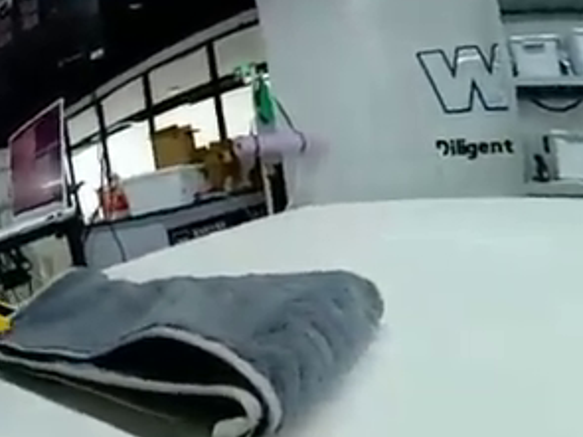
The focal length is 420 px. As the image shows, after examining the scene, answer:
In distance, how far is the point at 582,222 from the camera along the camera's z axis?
0.629 meters

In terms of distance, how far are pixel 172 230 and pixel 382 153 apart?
1.486 metres

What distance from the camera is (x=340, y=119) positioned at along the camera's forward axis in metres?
2.859

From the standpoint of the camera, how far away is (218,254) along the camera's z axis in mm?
733

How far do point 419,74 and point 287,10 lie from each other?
3.487 ft

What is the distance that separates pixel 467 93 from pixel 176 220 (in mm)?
2000

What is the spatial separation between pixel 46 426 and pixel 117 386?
63mm

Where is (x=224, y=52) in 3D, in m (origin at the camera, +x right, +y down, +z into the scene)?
(-0.643, -1.686, 3.917)

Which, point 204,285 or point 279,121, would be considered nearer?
point 204,285

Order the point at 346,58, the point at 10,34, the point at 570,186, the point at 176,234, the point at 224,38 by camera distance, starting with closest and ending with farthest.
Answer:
the point at 10,34 < the point at 570,186 < the point at 176,234 < the point at 346,58 < the point at 224,38

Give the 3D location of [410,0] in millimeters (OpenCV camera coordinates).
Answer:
(815, -1550, 2553)

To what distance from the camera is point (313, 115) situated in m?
2.941

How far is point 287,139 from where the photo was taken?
102.52 inches

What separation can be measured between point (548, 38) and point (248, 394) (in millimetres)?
2317

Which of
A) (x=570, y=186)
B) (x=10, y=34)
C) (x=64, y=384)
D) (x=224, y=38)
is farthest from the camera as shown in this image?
(x=224, y=38)

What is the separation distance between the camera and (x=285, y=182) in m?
3.130

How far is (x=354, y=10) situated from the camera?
8.670 ft

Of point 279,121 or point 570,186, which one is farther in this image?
point 279,121

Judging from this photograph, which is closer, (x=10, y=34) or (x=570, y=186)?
(x=10, y=34)

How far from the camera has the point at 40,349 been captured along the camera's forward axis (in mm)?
271

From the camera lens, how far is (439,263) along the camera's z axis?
482 millimetres

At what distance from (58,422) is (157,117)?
15.548 feet

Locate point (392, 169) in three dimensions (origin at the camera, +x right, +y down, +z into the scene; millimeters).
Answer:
(696, -357, 2844)
